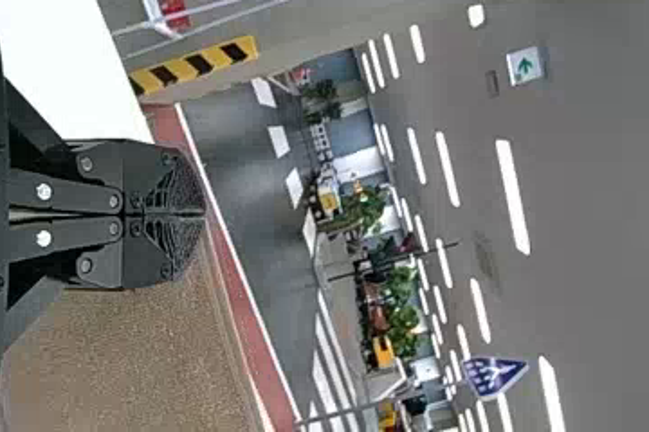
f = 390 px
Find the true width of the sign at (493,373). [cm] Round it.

About 40 centimetres across.

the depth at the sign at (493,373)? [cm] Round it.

About 319 centimetres from the camera.

